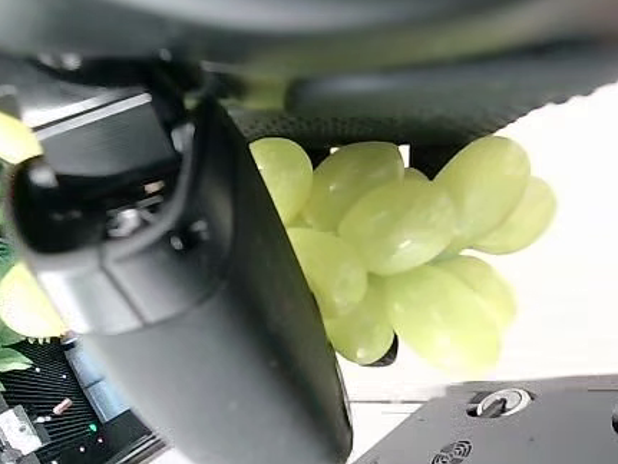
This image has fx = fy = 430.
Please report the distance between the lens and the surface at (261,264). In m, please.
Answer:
0.062
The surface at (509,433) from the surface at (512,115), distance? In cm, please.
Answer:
99.3
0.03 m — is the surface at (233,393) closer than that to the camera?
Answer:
Nope.
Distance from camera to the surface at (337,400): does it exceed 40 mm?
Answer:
Yep.
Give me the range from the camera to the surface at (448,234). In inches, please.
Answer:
4.0
